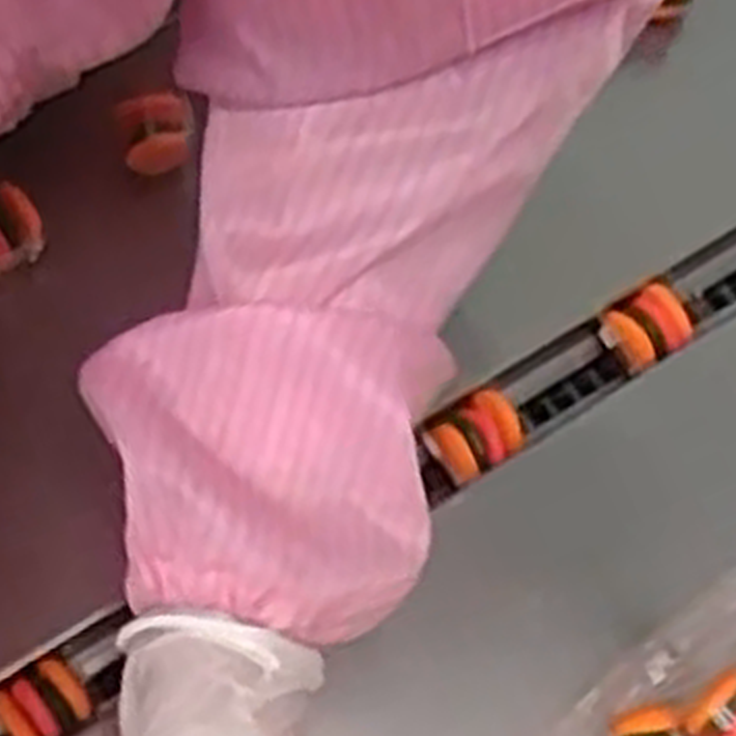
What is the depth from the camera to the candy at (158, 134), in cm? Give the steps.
Opposite edges: (153, 92), (153, 177)
Physical span across the line of sight ≈ 3.6 cm
Span in the image = 177 − 92 = 85 px
Focal length ≈ 1430 px
Depth = focal length × physical span / span in the image = 1430 × 3.6 / 85 = 60.6 cm
